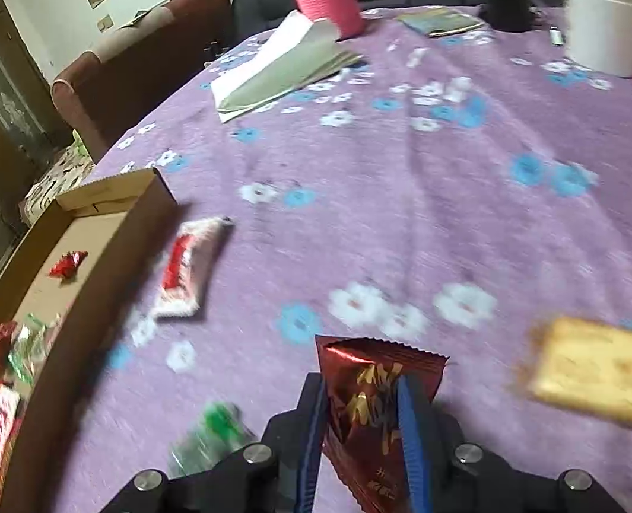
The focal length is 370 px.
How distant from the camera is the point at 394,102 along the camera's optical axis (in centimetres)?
27.3

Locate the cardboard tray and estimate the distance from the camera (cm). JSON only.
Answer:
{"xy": [129, 238], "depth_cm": 23.3}

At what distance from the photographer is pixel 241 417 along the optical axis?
150 millimetres

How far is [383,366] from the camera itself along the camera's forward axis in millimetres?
116

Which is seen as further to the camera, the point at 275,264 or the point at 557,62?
the point at 557,62

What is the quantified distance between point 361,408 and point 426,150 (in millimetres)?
174

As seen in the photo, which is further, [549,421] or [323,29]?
[323,29]

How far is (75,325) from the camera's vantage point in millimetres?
191

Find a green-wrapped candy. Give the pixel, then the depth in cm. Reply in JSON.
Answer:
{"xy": [206, 436], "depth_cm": 14.3}

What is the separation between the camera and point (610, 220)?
131 mm

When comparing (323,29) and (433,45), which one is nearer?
(433,45)

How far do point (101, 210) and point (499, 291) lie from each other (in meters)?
0.358

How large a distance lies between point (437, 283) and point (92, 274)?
20.5 centimetres

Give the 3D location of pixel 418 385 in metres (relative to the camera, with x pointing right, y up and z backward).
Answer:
(0.031, -0.040, -0.104)

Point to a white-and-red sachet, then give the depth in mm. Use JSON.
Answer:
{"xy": [189, 270], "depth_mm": 202}

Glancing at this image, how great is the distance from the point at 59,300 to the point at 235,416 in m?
0.225

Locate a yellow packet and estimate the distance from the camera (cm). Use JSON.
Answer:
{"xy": [613, 380], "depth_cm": 9.5}

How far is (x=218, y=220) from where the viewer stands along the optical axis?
0.742 ft

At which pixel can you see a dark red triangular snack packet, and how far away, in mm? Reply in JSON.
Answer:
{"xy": [375, 410], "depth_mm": 109}

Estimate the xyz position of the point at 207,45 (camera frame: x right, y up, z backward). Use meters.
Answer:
(-0.529, 0.984, -1.450)

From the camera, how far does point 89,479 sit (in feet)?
0.492

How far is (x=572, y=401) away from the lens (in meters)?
0.101

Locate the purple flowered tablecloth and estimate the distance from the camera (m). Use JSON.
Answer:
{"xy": [426, 190], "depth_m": 0.201}
